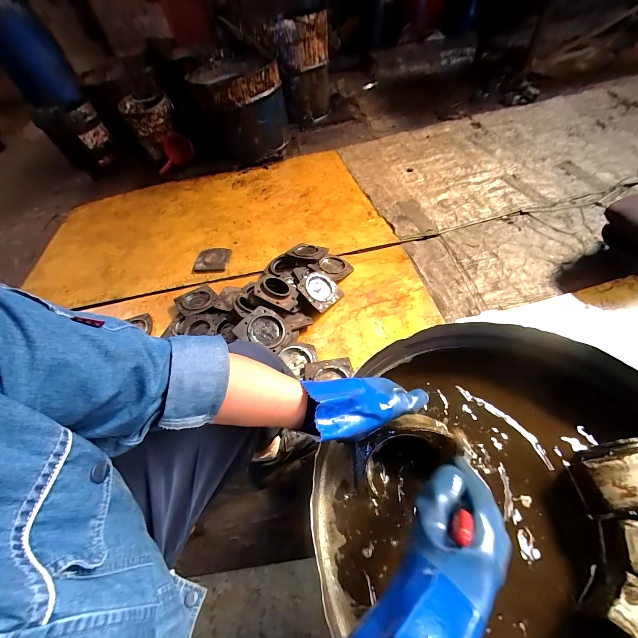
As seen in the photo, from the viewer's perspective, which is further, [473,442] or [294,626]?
[294,626]

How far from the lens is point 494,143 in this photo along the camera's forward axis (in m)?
2.101

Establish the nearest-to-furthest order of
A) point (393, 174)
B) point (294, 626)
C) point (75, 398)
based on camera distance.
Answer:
point (75, 398)
point (294, 626)
point (393, 174)

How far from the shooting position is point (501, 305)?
105.7 centimetres

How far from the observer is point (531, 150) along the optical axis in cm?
190.1

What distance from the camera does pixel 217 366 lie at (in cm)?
33.5

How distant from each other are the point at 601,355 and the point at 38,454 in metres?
0.714

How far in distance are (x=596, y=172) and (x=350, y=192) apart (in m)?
1.375

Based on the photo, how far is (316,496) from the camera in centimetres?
46.5

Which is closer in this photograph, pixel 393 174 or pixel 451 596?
pixel 451 596

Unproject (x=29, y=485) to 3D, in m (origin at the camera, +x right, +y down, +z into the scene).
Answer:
(-0.188, 0.108, 0.188)

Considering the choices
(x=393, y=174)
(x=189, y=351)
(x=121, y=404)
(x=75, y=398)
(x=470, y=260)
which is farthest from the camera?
(x=393, y=174)

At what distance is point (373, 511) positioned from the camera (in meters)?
0.450

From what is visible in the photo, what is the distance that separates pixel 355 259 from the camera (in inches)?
51.92

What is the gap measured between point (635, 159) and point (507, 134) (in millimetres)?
784

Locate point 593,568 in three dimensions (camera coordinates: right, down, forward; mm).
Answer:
(363, 330, 383)

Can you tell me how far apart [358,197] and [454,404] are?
1.525 meters

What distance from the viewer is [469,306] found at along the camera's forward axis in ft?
3.523

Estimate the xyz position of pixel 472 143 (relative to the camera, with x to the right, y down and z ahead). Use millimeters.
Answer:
(1146, -1307, 2152)

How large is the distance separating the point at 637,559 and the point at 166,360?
0.598 m

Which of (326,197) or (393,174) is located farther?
(393,174)

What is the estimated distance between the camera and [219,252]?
1458 mm

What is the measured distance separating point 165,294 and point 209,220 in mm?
644
